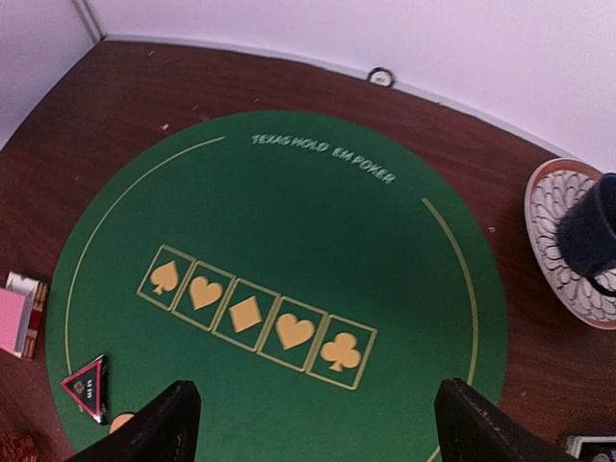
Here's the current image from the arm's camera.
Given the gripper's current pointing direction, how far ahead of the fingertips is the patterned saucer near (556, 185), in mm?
246 mm
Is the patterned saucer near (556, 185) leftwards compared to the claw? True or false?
False
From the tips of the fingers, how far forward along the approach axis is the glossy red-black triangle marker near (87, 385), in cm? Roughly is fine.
9 cm
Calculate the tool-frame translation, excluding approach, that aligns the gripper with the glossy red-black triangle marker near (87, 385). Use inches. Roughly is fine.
Left by 9 in and down by 6 in
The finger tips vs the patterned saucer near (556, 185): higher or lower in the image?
Lower
